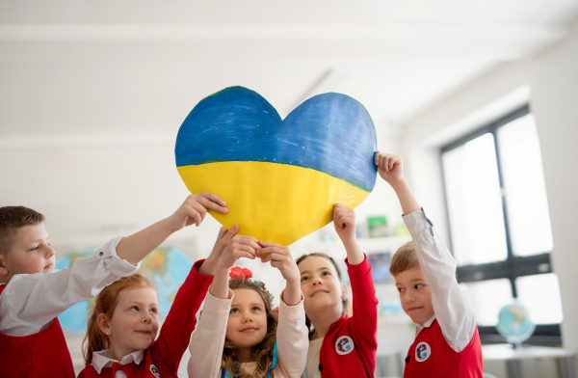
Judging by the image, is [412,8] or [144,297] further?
[412,8]

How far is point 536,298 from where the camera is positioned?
4.73 meters

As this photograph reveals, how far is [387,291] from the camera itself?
5.69m

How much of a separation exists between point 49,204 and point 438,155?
4.37 meters

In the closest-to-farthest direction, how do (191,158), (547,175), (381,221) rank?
(191,158)
(547,175)
(381,221)

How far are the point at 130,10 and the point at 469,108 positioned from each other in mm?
3354

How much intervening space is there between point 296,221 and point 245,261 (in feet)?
11.6

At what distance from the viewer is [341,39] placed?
3611 millimetres

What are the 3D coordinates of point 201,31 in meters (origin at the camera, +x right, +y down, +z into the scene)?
(-0.57, -1.04, 3.45)

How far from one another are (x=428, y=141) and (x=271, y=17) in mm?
3017

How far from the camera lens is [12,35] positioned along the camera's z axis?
3270mm

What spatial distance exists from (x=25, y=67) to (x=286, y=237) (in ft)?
11.6

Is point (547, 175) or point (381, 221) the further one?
point (381, 221)

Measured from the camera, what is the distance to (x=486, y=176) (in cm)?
542

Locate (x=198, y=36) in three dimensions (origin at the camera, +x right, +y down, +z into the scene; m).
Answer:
(-0.59, -1.00, 3.45)

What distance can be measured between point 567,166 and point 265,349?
10.5 ft

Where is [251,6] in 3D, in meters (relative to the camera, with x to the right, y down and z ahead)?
(-0.24, -1.16, 3.34)

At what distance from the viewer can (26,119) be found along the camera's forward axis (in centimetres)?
503

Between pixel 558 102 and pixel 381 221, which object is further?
pixel 381 221

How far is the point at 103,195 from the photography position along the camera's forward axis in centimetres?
557

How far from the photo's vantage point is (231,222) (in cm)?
128

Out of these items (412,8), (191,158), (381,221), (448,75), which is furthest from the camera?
(381,221)

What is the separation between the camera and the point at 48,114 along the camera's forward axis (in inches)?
196
